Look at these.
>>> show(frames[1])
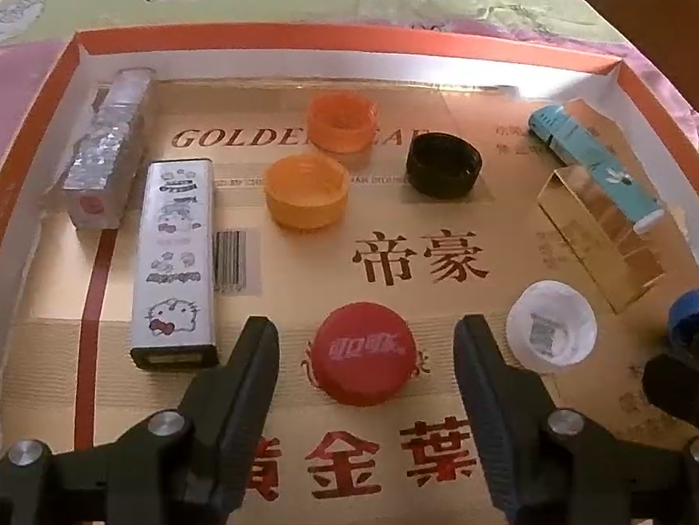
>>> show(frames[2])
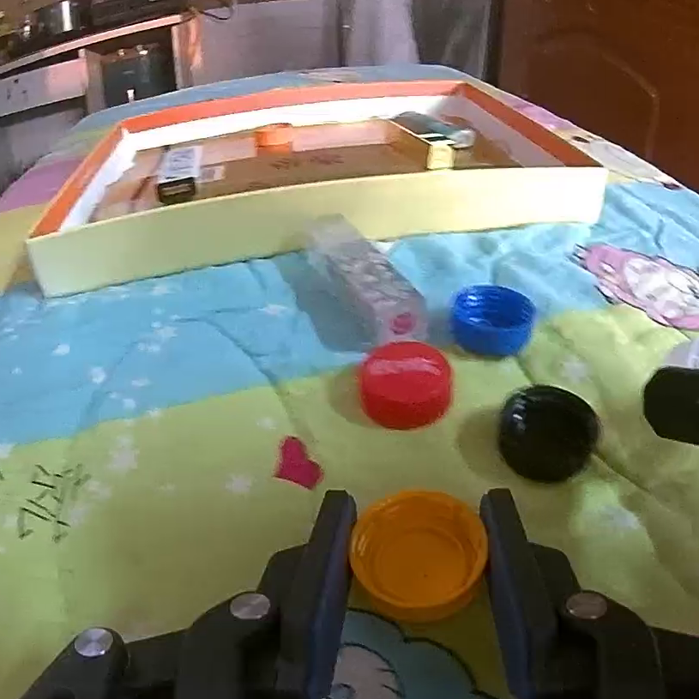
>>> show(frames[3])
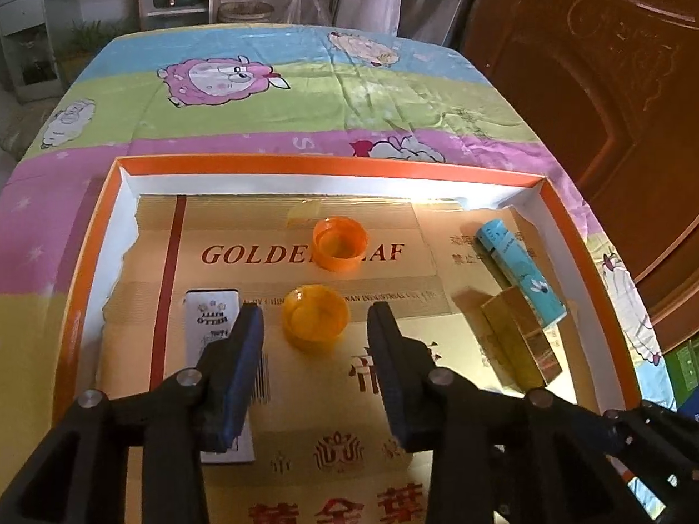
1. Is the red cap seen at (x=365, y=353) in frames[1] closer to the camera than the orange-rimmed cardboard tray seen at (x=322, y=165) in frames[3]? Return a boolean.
true
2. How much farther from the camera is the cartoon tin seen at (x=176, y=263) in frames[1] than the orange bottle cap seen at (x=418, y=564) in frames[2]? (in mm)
32 millimeters
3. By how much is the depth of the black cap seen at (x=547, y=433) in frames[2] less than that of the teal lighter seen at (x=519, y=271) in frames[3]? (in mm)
37 millimeters
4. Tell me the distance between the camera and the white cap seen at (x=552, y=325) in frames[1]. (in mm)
about 152 millimeters
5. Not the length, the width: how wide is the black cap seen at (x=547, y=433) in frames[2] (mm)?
about 29 millimeters
